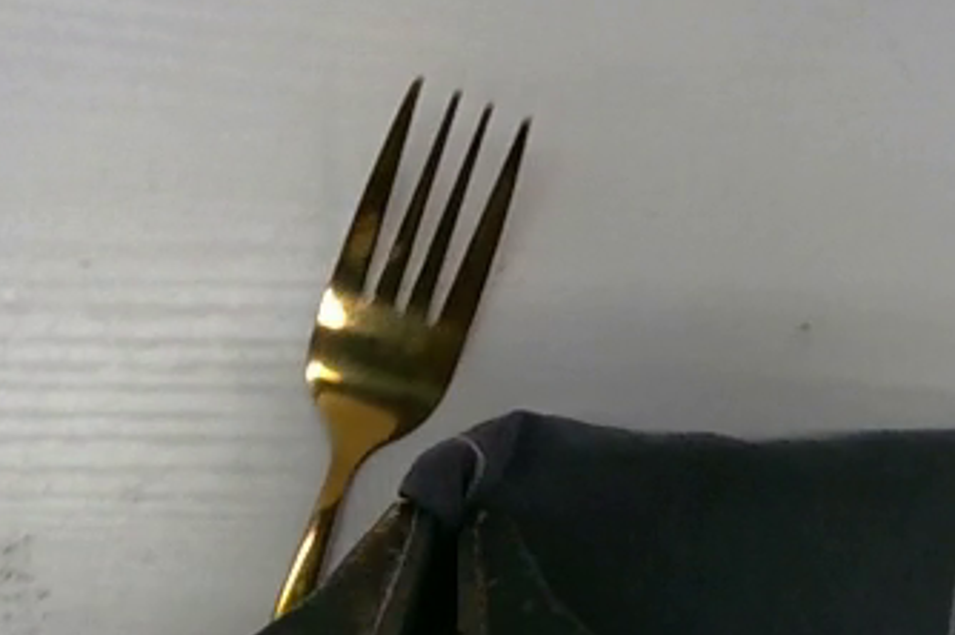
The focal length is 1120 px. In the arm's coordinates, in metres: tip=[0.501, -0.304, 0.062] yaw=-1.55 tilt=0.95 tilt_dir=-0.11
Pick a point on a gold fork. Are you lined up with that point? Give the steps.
Gold fork: at (378, 356)
Where the gripper would land if lowered vertically: (423, 516)
Error right in the image ~ -0.007 m
Error up in the image ~ 0.025 m
Image right, in the arm's axes = (cos(yaw), sin(yaw)) = (cos(-1.55), sin(-1.55)) = (0.021, -1.000)
Image up, in the arm's axes = (-sin(yaw), cos(yaw)) = (1.000, 0.021)
Move = error right * image right + error up * image up = -0.007 * (0.021, -1.000) + 0.025 * (1.000, 0.021) = (0.025, 0.008) m
Goal = tip + move = (0.501, -0.304) + (0.025, 0.008) = (0.526, -0.296) m
Length of the move = sqrt(0.025**2 + 0.008**2) = 0.026 m
Lined up (within 0.02 m)? 0.026 >= 0.02, so no
